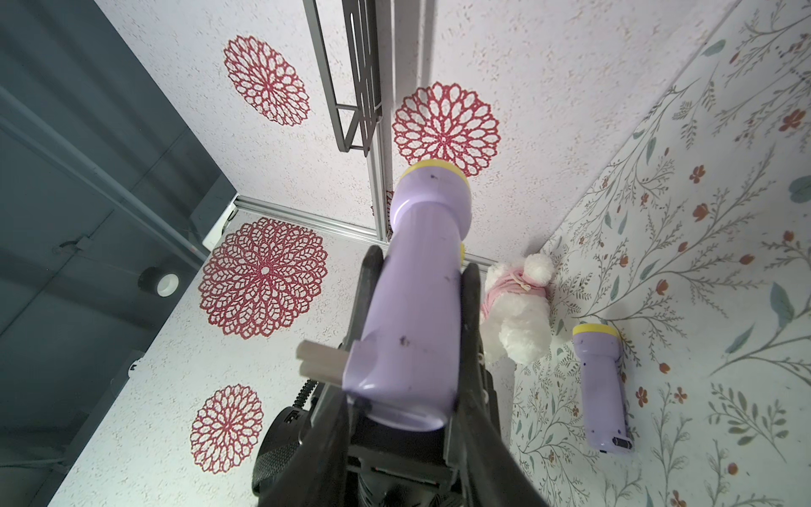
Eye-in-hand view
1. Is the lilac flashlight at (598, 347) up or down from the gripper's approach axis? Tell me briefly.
Move the gripper down.
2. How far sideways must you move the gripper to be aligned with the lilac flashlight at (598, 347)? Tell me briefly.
Just about 0.224 m to the right.
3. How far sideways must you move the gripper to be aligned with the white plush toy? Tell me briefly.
Just about 0.170 m to the right.
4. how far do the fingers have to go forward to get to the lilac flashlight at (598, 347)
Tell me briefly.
0.184 m in the pointing direction.
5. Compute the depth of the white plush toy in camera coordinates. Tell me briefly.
The depth is 0.437 m.
